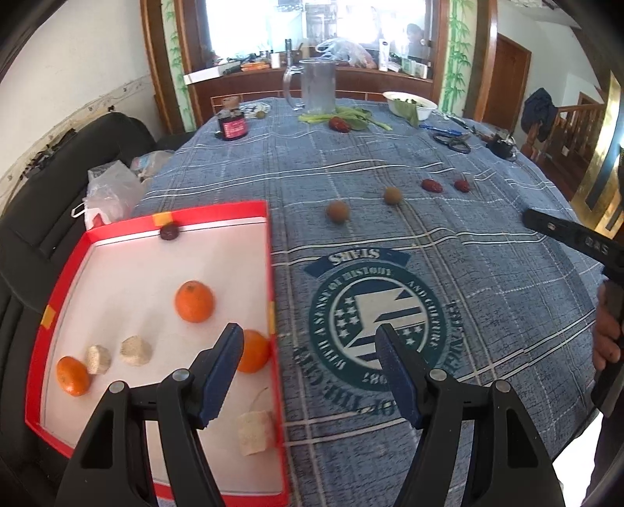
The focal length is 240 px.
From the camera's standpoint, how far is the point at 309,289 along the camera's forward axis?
8.15 inches

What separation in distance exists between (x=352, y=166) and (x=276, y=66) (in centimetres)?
92.1

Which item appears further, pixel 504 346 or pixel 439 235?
pixel 439 235

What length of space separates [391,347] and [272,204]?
23.3 centimetres

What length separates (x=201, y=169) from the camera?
0.351 m

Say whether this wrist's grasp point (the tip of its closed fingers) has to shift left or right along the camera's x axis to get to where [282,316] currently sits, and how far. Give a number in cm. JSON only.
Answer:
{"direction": "left", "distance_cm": 2.1}

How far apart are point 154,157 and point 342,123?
808 millimetres

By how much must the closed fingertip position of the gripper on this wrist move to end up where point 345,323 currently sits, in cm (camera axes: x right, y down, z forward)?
(2.9, 1.3, 5.6)

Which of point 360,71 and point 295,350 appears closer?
point 295,350

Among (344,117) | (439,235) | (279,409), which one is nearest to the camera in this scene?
(279,409)

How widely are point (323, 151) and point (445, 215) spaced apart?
0.219 m

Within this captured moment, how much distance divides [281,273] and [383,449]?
0.559 ft

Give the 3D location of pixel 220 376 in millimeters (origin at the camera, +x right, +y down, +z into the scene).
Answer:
(-34, 43, 80)

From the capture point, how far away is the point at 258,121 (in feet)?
1.611

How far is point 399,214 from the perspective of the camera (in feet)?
0.885

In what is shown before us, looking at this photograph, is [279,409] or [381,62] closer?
[279,409]

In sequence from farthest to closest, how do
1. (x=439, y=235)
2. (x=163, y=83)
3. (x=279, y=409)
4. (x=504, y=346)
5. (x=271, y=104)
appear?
(x=163, y=83) → (x=271, y=104) → (x=439, y=235) → (x=504, y=346) → (x=279, y=409)

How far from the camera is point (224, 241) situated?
0.238 metres

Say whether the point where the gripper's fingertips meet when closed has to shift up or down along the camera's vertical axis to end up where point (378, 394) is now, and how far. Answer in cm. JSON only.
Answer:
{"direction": "down", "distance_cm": 5.9}

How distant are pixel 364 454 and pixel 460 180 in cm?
37.4

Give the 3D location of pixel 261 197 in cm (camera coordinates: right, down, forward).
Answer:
(-6.0, -8.5, 29.4)

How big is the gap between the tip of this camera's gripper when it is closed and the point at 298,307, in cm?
6.7

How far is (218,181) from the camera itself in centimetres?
32.6

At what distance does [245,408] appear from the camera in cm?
13.8

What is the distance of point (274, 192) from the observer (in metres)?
0.299

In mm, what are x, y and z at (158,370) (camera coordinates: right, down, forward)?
(-118, 83, 147)

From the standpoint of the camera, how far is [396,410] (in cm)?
14.0
